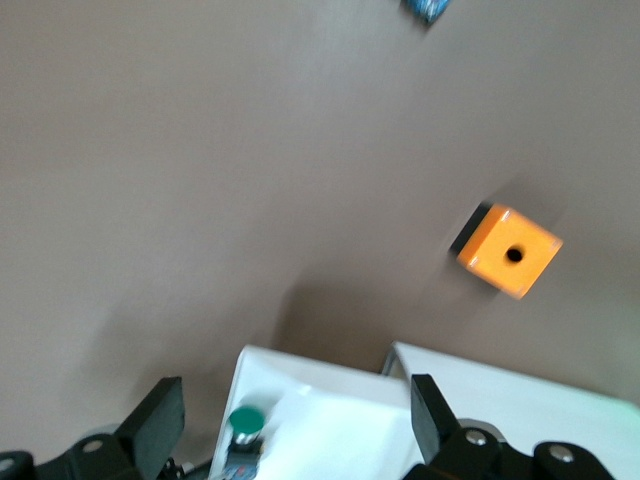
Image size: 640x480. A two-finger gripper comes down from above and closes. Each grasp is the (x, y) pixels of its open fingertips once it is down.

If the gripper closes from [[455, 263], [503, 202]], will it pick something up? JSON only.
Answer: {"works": true}

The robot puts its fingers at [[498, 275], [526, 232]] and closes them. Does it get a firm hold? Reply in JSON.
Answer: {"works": false, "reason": "too_narrow"}

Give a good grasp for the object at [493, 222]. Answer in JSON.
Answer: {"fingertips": [[475, 275], [519, 212]]}

